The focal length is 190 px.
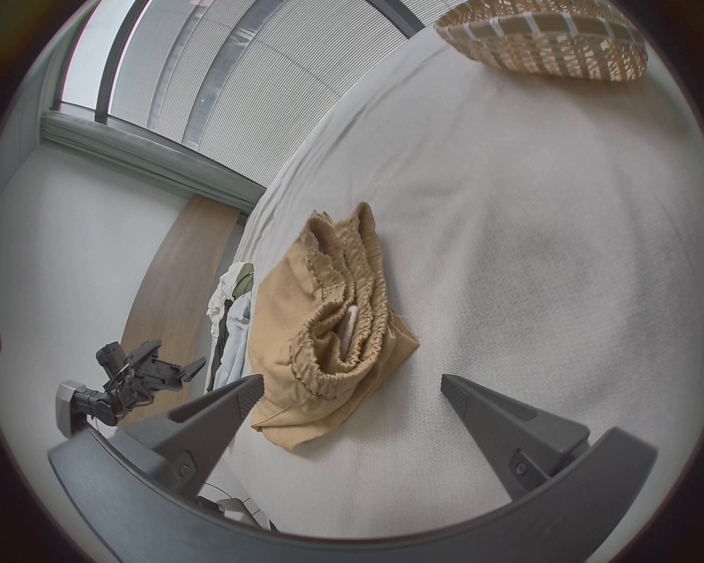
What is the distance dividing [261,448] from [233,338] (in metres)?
0.291

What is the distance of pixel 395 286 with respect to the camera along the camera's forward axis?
14.3 cm

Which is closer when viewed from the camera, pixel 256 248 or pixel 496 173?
pixel 496 173

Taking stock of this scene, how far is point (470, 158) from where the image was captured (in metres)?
0.118

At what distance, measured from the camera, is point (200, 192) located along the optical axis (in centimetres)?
105.3

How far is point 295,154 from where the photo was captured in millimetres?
874

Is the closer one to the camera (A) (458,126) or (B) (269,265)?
(A) (458,126)

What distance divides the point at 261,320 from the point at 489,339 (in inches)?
10.65

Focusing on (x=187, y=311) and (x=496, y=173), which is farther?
(x=187, y=311)

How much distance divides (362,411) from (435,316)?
0.293 ft

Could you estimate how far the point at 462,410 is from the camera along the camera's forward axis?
65mm

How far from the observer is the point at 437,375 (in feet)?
0.319

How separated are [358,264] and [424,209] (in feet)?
0.232

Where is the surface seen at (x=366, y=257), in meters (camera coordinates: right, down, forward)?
(0.012, -0.019, 0.144)

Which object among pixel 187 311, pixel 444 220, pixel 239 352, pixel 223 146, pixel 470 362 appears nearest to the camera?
pixel 470 362

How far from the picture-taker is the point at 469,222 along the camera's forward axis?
0.358ft

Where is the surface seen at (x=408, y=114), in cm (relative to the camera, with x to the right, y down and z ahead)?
(8.2, -24.0, 20.8)

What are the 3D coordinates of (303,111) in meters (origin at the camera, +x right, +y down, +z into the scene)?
(-0.278, -0.991, 0.851)

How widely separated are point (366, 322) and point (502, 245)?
94 millimetres

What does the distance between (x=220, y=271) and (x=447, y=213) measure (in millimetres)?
1263

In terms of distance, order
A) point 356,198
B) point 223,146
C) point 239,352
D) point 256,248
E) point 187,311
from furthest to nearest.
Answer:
point 223,146, point 187,311, point 256,248, point 239,352, point 356,198

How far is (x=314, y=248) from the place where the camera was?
0.160m

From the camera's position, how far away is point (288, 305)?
21.5cm
